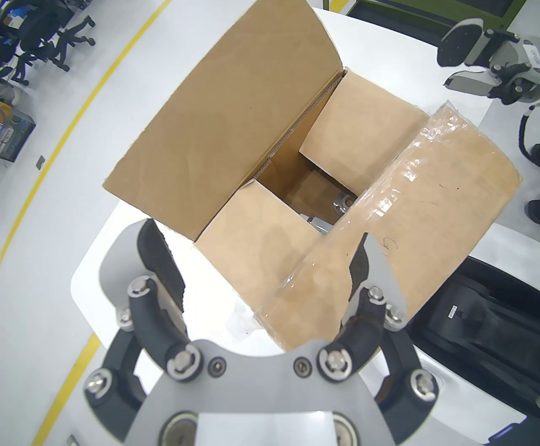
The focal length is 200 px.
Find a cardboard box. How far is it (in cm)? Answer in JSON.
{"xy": [219, 126], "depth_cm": 22.8}
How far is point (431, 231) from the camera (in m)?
0.193
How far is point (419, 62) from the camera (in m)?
0.383
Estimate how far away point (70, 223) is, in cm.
144.5
